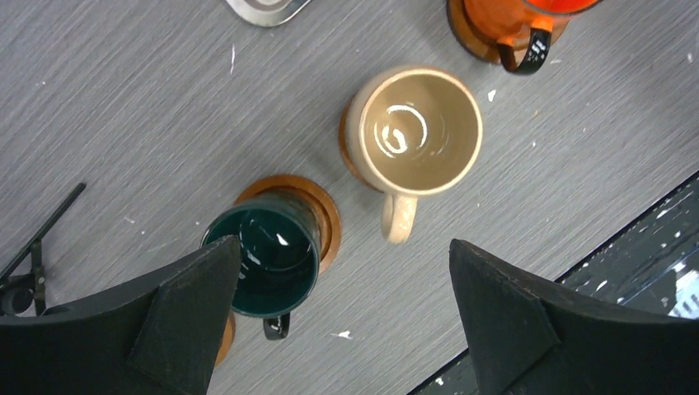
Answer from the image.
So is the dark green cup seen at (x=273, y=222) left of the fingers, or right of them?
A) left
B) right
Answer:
A)
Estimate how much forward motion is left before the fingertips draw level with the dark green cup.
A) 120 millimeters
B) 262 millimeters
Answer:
A)
